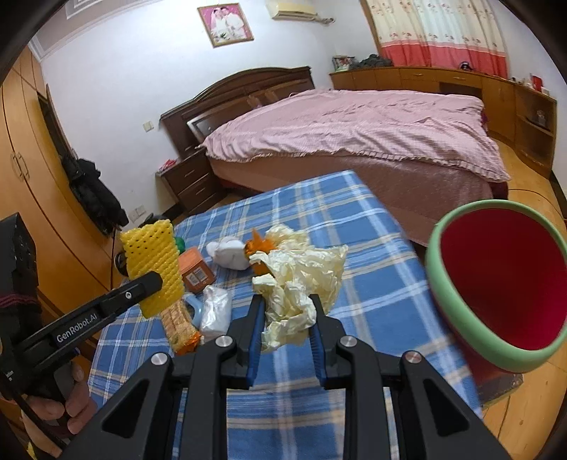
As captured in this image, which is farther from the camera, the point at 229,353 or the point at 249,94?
the point at 249,94

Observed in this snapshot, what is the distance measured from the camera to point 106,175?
1376 mm

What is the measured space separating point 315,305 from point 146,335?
30.5cm

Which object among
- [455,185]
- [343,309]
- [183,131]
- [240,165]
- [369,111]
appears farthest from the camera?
[183,131]

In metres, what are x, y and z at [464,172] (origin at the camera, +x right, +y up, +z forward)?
(0.547, 0.225, 0.461)

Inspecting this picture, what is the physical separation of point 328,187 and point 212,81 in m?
2.201

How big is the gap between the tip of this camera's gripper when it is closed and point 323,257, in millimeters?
38

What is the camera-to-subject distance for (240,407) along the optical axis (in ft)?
0.546

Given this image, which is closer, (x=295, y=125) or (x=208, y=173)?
(x=295, y=125)

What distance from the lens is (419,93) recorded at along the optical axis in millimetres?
1250

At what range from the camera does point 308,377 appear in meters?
0.174

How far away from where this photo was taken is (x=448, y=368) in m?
0.127

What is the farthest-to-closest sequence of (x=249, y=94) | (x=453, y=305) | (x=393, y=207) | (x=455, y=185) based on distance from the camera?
1. (x=249, y=94)
2. (x=393, y=207)
3. (x=455, y=185)
4. (x=453, y=305)

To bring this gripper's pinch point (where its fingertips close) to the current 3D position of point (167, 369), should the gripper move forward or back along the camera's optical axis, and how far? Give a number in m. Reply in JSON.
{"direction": "back", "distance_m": 0.069}

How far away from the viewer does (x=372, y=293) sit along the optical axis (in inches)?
8.54

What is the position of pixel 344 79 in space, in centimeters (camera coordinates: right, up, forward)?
(91.0, 253.2, 249.4)

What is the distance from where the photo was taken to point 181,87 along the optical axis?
1514 millimetres

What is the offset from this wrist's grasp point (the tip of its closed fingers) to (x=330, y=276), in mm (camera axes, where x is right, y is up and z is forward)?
(27, 18, 1)

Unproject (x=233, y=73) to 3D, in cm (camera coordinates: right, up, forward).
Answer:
(-55.6, 189.2, 177.1)

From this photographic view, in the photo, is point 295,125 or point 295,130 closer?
point 295,130

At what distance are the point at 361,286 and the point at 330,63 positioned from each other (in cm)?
380.8

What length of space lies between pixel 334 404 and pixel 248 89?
8.576 ft

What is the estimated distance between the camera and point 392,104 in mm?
1023

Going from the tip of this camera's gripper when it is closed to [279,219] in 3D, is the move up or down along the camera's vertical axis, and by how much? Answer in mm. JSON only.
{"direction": "up", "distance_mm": 83}

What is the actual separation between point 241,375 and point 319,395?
0.437 feet

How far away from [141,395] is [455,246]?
36.5 cm

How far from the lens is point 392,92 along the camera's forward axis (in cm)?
148.0
